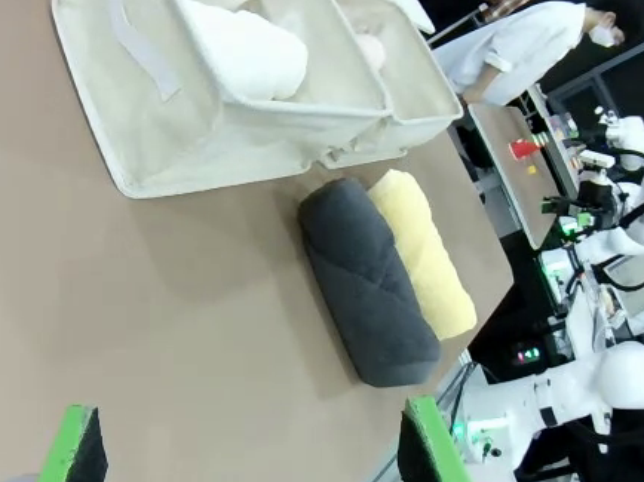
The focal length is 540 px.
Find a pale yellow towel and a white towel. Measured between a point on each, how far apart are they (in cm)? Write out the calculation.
Pale yellow towel: pixel (422, 251), depth ≈ 63.9 cm
White towel: pixel (253, 51), depth ≈ 49.8 cm
Difference in the image plane ≈ 28.5 cm
Depth difference = 63.9 - 49.8 = 14.1 cm
Total distance = √(difference in the image plane² + depth difference²) = √(28.5² + 14.1²) = 31.8 cm
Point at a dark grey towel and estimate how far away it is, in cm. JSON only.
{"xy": [367, 281], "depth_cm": 51.3}
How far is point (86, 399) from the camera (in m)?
0.343
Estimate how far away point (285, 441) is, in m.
0.450
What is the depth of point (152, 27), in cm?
37.1
